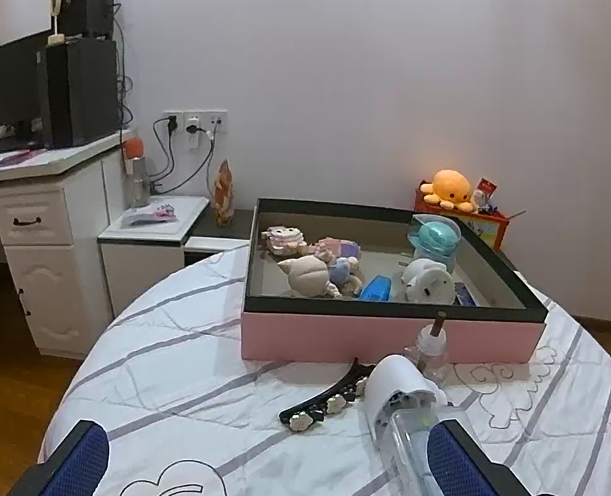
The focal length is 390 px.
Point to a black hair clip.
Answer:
[324,400]

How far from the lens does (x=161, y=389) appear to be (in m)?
0.25

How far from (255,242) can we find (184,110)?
1.15 meters

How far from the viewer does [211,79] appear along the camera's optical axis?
1297 millimetres

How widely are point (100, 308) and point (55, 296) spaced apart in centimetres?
17.1

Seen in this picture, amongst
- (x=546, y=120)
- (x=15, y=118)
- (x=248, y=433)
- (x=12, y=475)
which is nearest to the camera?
(x=248, y=433)

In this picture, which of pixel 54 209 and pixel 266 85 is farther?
pixel 266 85

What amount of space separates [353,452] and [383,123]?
4.321ft

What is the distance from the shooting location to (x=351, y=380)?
28.0cm

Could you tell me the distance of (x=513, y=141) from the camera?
4.492ft

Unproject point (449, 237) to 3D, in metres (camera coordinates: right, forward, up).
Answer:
(0.157, 0.405, 0.016)

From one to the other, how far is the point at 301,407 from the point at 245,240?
1019 mm

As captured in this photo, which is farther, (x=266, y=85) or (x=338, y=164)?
(x=338, y=164)

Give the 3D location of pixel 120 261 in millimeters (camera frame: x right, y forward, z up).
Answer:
(-605, 1170, -30)

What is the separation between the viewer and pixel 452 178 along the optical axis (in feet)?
4.14

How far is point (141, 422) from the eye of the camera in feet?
0.73

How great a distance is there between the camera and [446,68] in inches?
50.03

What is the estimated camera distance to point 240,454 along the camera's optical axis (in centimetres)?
21.4
